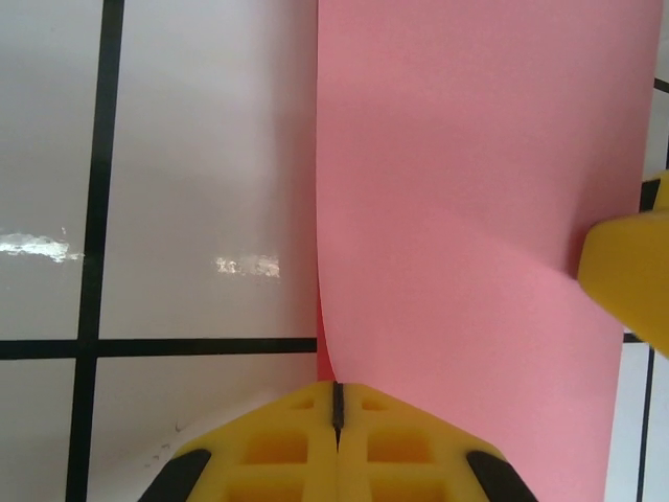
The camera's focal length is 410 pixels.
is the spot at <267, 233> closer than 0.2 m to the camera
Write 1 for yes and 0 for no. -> 1
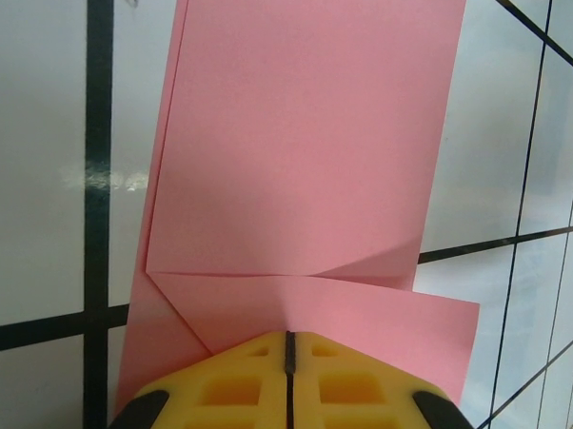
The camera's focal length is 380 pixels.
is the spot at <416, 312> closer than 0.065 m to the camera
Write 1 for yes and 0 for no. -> 0
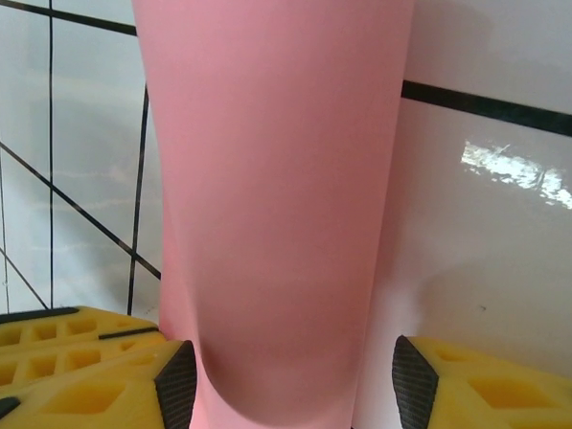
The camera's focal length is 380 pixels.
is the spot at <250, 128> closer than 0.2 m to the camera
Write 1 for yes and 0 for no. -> 1
